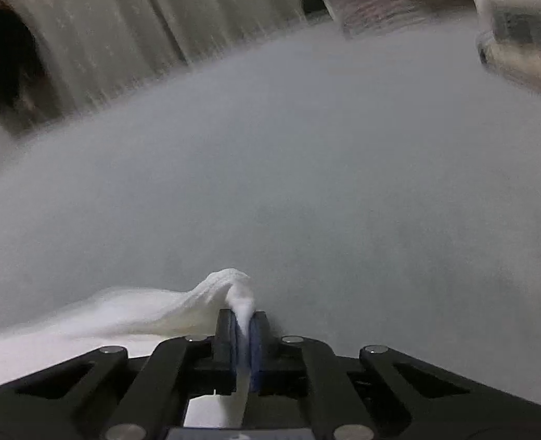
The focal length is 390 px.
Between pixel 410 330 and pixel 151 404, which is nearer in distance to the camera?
pixel 151 404

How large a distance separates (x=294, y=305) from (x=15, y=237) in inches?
18.33

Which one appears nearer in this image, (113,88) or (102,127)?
(102,127)

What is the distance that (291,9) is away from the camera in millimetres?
2172

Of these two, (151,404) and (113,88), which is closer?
(151,404)

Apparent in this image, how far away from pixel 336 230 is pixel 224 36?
2.348 metres

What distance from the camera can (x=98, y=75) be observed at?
2308 millimetres

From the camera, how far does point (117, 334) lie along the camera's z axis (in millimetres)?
179

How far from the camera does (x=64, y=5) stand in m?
2.035

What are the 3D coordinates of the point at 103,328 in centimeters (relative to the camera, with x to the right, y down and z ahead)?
(-8.7, 5.7, 18.5)

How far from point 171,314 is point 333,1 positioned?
0.952 metres

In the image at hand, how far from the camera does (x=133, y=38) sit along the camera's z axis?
7.264 feet

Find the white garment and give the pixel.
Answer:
(143, 311)

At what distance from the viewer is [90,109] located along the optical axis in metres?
2.414

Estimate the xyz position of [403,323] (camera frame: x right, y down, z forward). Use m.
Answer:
(0.058, 0.044, 0.157)

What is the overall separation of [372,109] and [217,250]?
0.230 m

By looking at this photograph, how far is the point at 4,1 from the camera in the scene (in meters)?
1.926

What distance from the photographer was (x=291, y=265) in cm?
21.9
